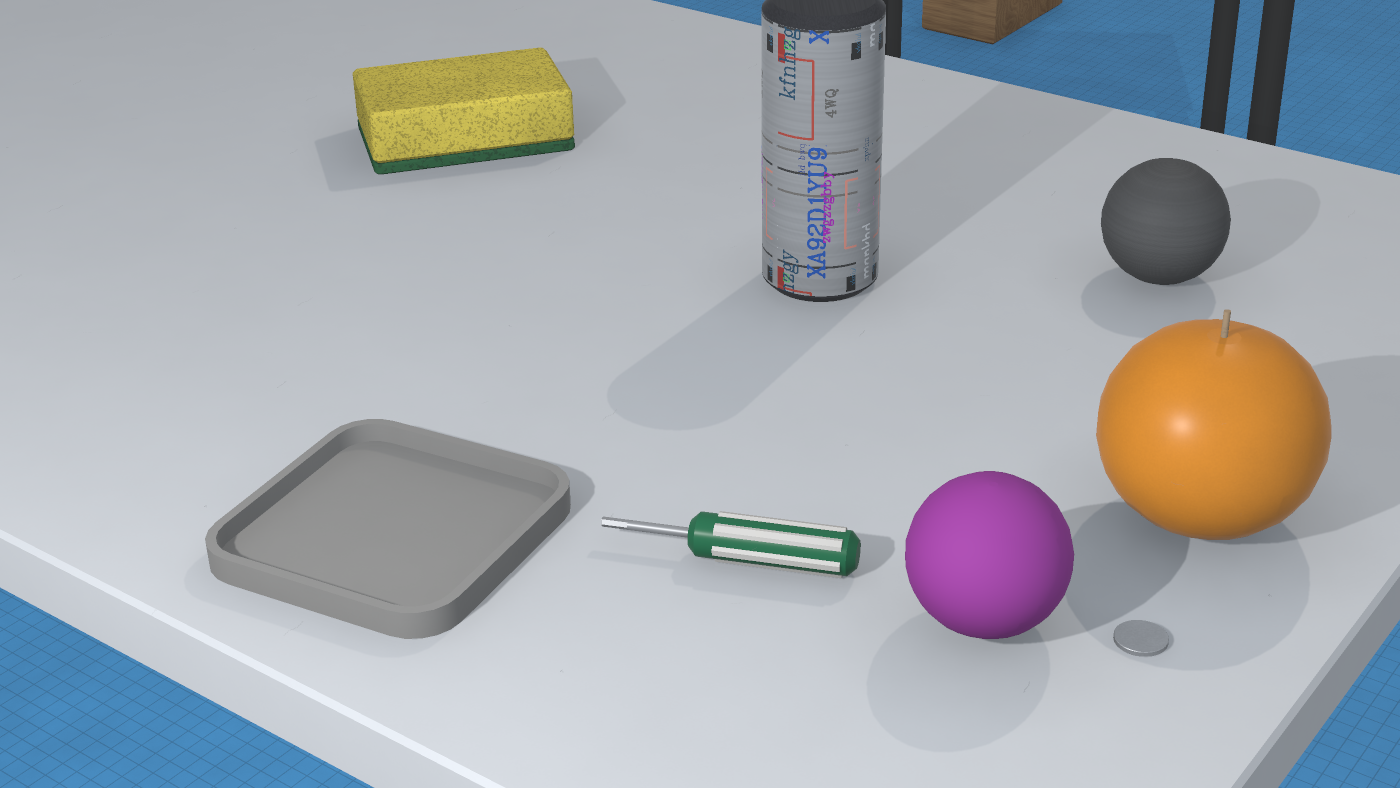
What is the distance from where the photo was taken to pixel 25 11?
4.161 feet

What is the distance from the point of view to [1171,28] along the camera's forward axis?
9.680ft

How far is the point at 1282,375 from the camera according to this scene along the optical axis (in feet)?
2.324

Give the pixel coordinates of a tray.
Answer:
(390, 527)

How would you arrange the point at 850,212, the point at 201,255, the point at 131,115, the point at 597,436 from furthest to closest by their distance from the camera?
the point at 131,115, the point at 201,255, the point at 850,212, the point at 597,436

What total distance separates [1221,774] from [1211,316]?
0.308 metres

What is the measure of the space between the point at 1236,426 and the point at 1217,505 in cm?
3.0

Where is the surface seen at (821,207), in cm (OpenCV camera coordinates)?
(5.3, -8.1, 88.5)

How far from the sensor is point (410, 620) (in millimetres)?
698

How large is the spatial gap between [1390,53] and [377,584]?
2.446 metres

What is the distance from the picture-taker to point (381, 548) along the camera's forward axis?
2.442ft

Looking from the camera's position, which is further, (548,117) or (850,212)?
(548,117)

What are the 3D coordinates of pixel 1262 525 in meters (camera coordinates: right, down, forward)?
(0.199, 0.047, 0.721)

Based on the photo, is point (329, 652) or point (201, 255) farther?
point (201, 255)

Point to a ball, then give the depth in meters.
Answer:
[989,555], 0.662 meters

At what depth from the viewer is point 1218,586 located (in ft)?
2.362

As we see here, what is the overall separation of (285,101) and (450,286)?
0.257 metres

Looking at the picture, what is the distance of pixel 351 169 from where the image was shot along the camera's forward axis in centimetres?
104.9

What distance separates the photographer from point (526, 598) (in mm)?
721
